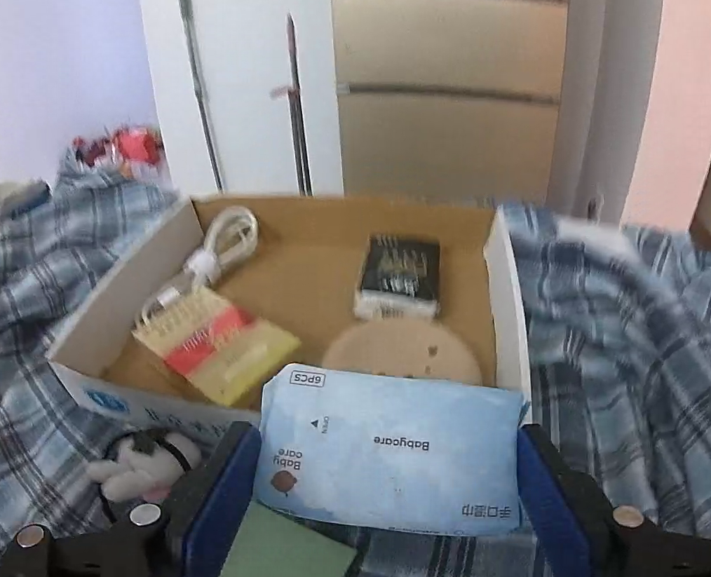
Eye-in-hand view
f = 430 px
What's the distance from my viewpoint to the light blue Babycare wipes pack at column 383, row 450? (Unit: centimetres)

10.7 cm.

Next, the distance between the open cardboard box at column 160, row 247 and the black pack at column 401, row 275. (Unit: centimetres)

17.3 cm.

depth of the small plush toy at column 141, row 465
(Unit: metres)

0.158 m.

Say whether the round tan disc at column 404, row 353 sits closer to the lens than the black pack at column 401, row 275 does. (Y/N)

Y.

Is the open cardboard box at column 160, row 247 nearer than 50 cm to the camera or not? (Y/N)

Y.

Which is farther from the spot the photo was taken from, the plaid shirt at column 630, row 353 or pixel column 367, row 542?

The plaid shirt at column 630, row 353.

